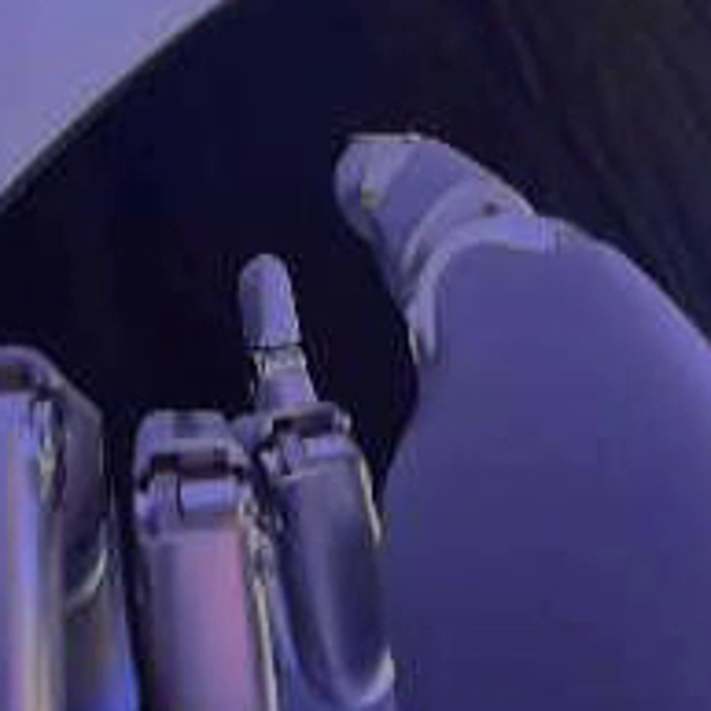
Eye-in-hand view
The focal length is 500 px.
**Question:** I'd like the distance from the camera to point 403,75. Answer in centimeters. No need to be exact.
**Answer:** Approximately 83 cm.

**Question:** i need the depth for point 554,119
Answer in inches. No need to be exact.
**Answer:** Approximately 39 in.

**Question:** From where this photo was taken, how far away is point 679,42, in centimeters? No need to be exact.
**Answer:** Approximately 136 cm.

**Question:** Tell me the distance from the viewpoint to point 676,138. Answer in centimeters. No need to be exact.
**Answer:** Approximately 125 cm.

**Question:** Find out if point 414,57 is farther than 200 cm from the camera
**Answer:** No.

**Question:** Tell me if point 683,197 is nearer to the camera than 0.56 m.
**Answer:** No.

